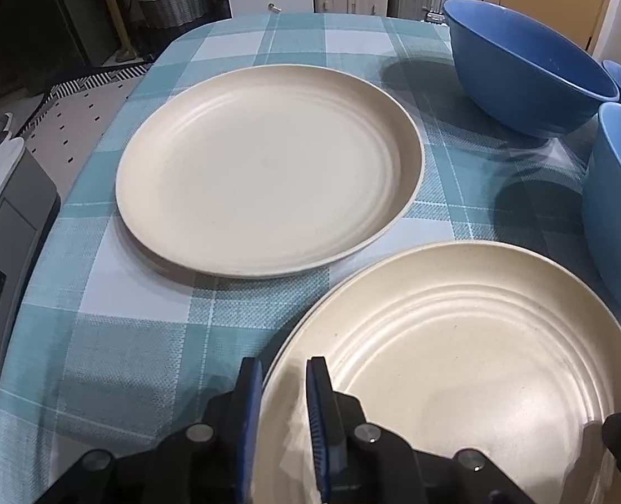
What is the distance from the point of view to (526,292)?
0.157 metres

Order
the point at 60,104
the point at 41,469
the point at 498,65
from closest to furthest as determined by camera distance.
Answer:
the point at 41,469 < the point at 498,65 < the point at 60,104

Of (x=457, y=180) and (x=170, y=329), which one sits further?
(x=457, y=180)

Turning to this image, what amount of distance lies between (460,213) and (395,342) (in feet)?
0.332

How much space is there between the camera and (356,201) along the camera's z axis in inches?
7.93

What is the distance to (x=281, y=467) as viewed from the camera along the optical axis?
11.1 cm

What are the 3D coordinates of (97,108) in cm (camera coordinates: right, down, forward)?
(-82.4, -59.3, 107.4)

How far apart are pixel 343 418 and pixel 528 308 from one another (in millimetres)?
131

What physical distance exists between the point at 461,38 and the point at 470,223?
141 mm

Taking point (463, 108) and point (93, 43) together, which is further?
point (93, 43)

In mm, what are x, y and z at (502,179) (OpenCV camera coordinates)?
(142, -56, 220)

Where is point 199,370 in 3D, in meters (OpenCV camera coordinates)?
(-0.054, 0.057, 0.153)

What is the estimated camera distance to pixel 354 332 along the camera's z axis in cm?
14.6

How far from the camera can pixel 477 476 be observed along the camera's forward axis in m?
0.057

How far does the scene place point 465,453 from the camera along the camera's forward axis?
2.56 inches

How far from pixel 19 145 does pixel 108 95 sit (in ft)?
2.914

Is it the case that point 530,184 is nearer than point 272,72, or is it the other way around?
point 530,184

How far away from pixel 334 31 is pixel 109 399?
16.59 inches

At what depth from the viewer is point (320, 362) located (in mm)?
112

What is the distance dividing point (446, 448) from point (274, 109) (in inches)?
9.74

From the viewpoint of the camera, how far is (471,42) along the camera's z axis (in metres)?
0.191

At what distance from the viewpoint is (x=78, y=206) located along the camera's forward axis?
0.212 m

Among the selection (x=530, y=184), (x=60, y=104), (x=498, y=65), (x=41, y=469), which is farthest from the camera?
(x=60, y=104)
